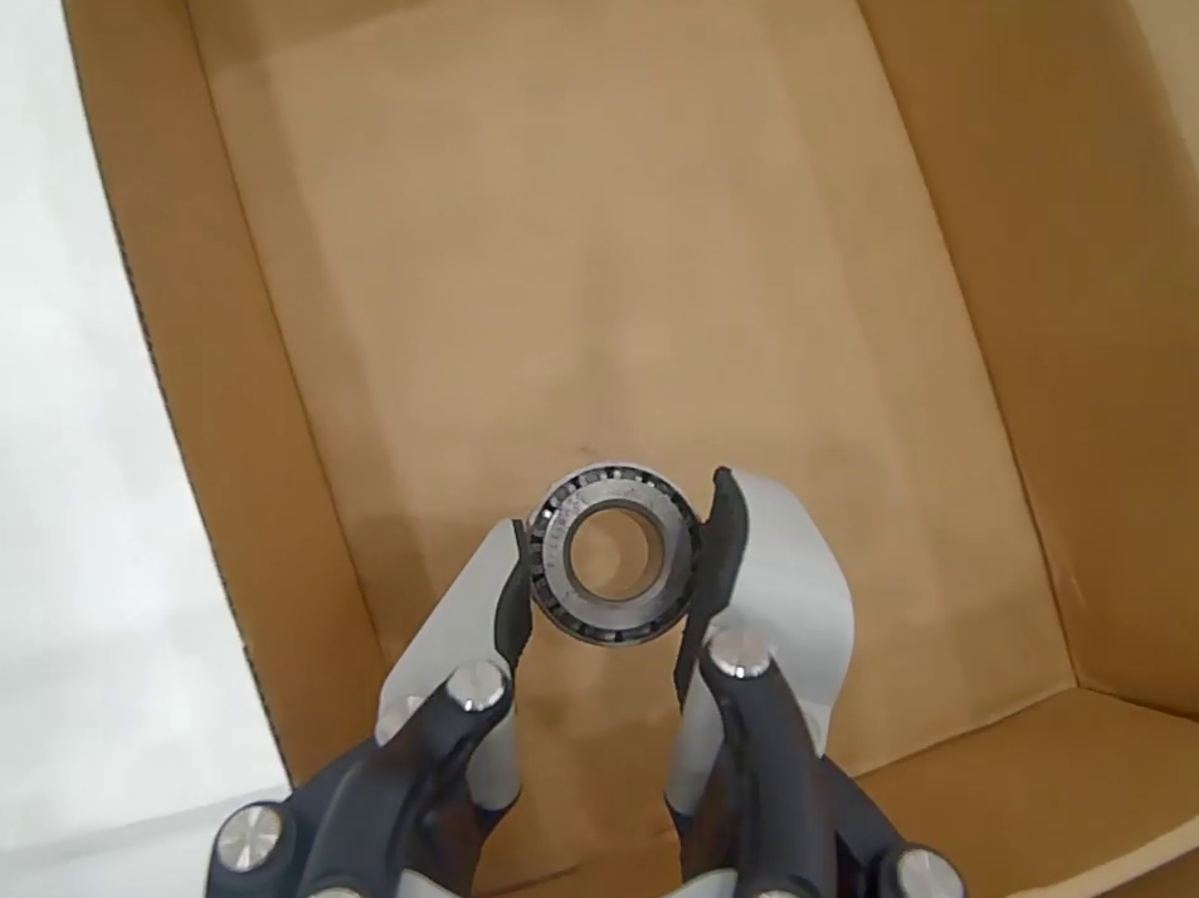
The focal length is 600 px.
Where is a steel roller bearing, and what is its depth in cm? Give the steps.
Position in the image: (635, 609)
Edges: (614, 463), (614, 644)
Span in pixels = 644 - 463 = 181 px
Physical span: about 3.8 cm
Depth = focal length * physical span / span in pixels = 600 * 3.8 / 181 = 12.6 cm
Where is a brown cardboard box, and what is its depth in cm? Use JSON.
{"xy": [999, 221], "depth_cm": 15.4}
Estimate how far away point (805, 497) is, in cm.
17.5
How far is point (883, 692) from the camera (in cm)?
17.7
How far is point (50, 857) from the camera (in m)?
0.18
